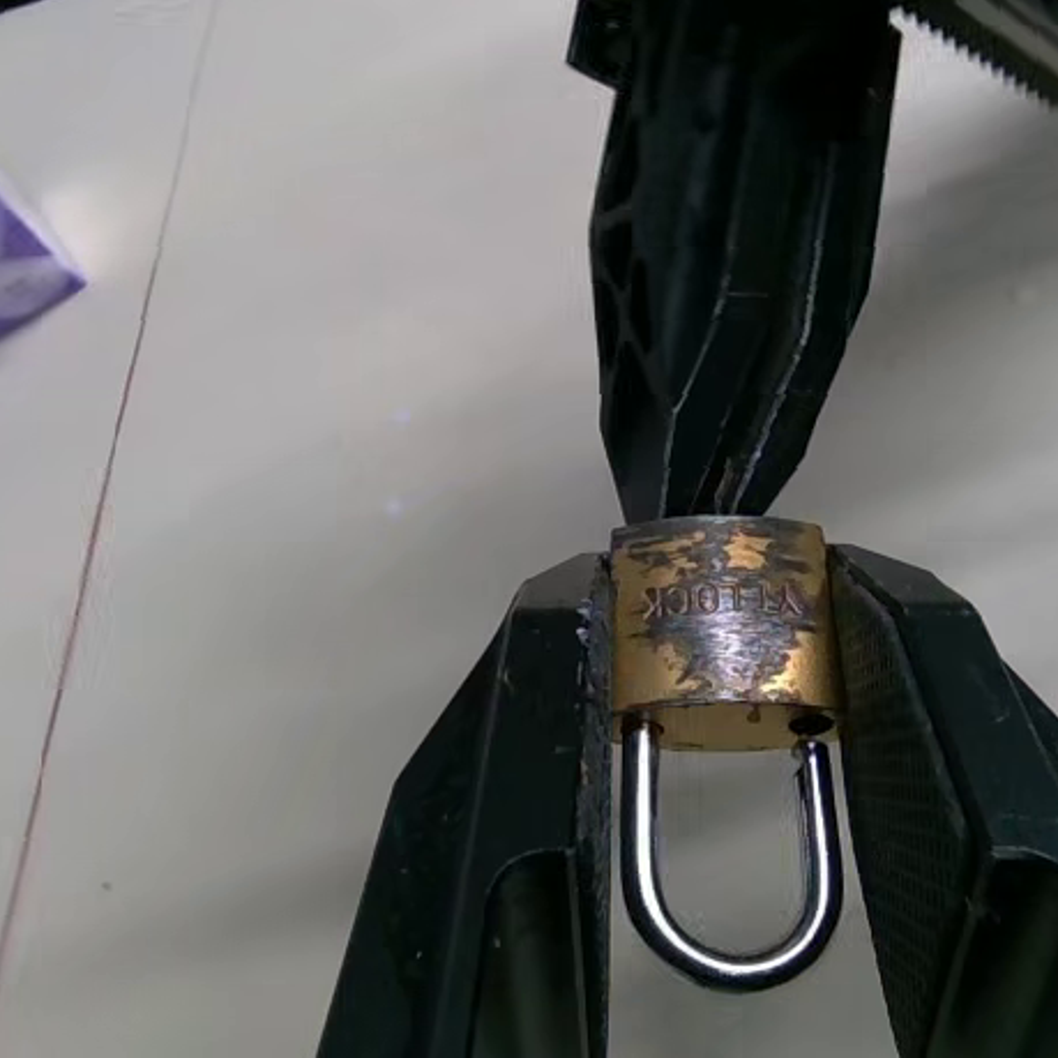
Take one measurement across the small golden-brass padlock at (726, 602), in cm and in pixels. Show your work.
Actual size ≈ 2.5 cm
Endpoints: (726, 517), (726, 750)
Size in pixels = 750 - 517 = 233 px
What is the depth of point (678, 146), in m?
0.099
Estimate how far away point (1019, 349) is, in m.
0.230
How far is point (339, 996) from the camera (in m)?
0.055
